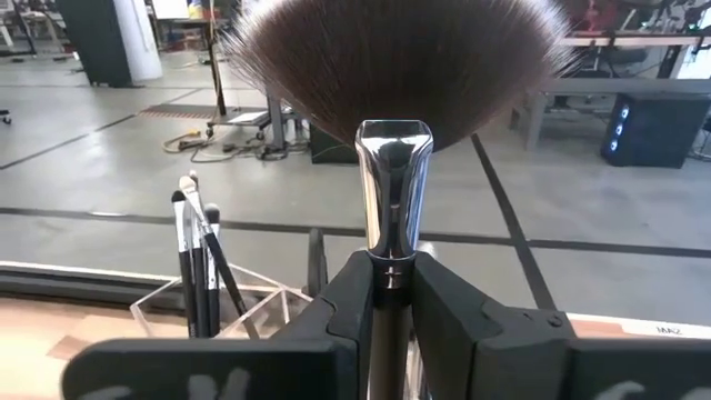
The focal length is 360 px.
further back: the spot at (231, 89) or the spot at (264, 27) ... the spot at (231, 89)
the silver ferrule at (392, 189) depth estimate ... 9 centimetres
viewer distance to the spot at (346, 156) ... 270 centimetres
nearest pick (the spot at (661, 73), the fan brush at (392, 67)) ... the fan brush at (392, 67)
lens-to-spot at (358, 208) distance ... 215 centimetres
